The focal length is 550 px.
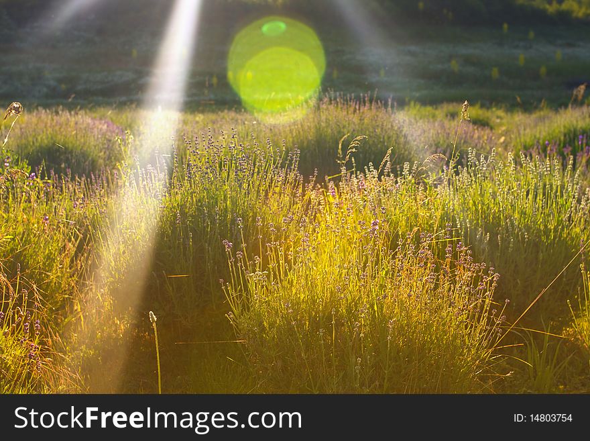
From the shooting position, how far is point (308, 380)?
2.75m

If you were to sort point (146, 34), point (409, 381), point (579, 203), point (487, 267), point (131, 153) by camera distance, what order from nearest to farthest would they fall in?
point (409, 381) → point (487, 267) → point (579, 203) → point (131, 153) → point (146, 34)

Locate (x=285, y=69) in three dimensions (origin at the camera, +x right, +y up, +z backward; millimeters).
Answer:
(-496, 7700, -28219)

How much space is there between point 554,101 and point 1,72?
2442cm

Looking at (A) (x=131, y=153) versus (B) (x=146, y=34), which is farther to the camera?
(B) (x=146, y=34)

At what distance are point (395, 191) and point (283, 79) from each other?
902 inches

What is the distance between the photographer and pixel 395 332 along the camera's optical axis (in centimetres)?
267

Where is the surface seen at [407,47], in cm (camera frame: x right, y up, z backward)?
(712, 1093, -3506)

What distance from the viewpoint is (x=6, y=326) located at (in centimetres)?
301

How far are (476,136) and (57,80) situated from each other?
2232cm

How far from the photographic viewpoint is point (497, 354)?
3.31 metres

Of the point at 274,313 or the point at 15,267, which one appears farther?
the point at 15,267

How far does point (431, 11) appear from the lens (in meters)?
41.9

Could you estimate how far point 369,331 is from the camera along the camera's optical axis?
2686mm

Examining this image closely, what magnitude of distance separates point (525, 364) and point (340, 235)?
4.35 feet

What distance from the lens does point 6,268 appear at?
348 cm

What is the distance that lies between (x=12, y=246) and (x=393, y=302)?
248 centimetres

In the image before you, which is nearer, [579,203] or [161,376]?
[161,376]

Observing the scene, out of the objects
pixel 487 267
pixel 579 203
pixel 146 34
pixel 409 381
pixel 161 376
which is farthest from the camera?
pixel 146 34

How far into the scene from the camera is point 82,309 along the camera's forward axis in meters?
3.58

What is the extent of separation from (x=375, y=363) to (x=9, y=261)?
2.47 metres

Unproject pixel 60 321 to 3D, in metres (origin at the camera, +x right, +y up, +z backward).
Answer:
(-1.50, -0.65, -3.54)

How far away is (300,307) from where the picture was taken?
280cm
